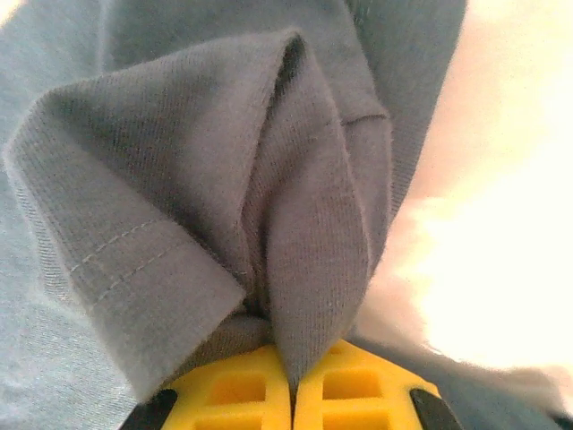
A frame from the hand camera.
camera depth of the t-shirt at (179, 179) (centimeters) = 8
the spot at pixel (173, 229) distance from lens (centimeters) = 7
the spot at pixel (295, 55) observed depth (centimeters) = 7
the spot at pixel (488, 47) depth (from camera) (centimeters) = 9
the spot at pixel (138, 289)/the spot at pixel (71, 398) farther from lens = spot at pixel (71, 398)
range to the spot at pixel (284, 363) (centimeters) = 7
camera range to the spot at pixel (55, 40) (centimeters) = 11
